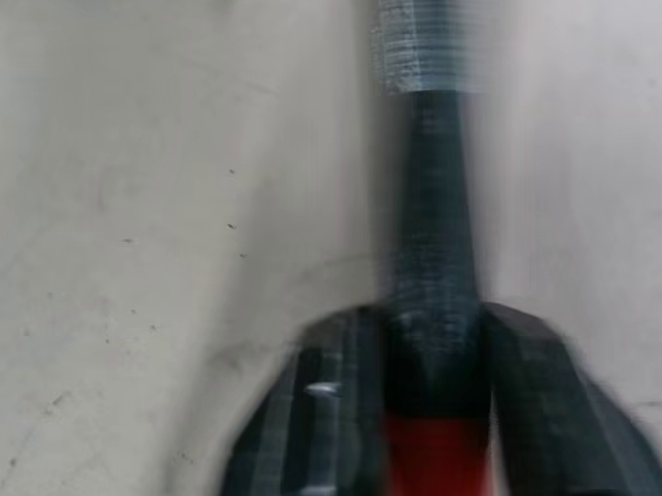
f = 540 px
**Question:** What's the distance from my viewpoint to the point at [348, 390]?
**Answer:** 0.069 metres.

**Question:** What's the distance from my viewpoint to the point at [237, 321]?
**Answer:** 0.104 metres.

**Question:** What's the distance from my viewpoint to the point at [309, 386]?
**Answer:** 0.071 metres.

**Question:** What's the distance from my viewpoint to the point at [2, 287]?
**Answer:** 0.108 metres.

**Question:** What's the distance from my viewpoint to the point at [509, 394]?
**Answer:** 0.072 metres.

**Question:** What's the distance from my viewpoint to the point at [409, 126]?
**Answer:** 0.094 metres.

